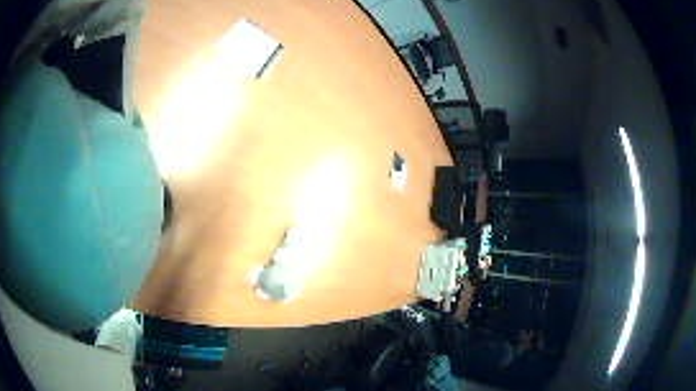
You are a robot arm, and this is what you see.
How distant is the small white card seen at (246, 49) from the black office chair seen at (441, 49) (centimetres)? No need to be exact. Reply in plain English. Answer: Just about 271 cm.
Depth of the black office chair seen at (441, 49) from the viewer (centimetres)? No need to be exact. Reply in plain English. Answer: It's 179 cm away.
